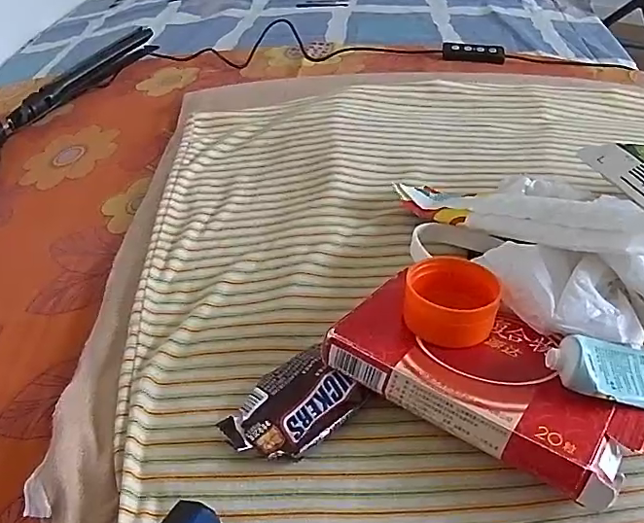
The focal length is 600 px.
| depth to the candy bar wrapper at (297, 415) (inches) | 10.9 |
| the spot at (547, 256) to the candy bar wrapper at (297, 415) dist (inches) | 6.0 |
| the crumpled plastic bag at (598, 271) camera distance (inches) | 11.3 |
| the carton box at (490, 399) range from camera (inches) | 9.8 |
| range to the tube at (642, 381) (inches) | 9.8 |
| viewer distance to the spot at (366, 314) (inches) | 11.6 |
